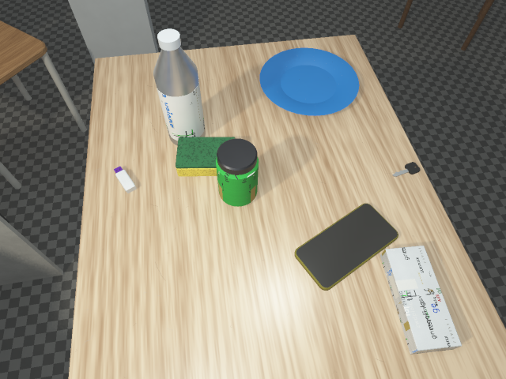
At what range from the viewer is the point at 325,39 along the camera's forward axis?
2.717ft

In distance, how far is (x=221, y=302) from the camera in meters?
0.51

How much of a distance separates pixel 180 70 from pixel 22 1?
245.4 cm

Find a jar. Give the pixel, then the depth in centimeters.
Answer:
(237, 171), 51.2 centimeters

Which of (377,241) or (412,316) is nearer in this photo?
(412,316)

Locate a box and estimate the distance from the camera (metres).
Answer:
[419, 301], 0.491 metres

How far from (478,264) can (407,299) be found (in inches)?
46.18

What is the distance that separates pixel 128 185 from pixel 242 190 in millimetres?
190

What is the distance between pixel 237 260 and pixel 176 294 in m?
0.10

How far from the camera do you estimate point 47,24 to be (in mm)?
2210

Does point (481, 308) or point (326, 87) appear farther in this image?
point (326, 87)

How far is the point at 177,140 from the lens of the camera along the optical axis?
64.3 cm

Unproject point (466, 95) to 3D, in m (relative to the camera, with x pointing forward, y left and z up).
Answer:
(1.955, -1.111, 0.491)

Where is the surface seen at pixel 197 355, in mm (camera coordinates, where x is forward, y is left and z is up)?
(475, 70, -210)

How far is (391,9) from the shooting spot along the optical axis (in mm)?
2359

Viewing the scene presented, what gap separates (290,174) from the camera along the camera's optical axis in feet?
2.06

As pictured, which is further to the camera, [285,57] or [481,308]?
[285,57]

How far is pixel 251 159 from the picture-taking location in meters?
0.52

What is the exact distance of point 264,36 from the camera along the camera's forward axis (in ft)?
7.18
